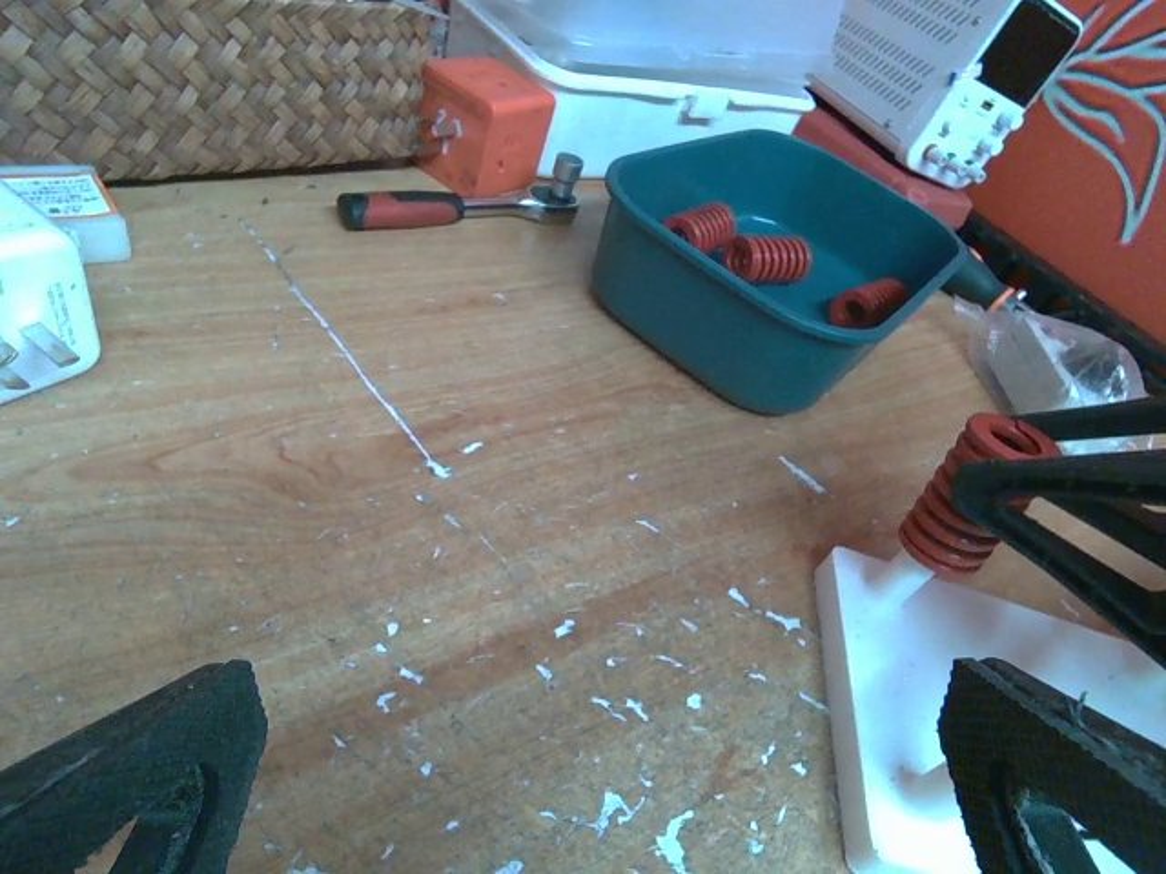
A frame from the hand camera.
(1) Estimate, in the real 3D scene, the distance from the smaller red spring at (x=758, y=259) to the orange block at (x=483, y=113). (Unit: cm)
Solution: 17.9 centimeters
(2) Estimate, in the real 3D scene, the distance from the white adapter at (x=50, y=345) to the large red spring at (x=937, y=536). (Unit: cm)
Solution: 29.8 centimeters
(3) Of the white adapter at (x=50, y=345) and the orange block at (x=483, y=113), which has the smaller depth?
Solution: the white adapter
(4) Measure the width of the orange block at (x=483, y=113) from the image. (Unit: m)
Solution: 0.073 meters
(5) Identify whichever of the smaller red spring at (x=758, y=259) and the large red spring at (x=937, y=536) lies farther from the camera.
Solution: the smaller red spring
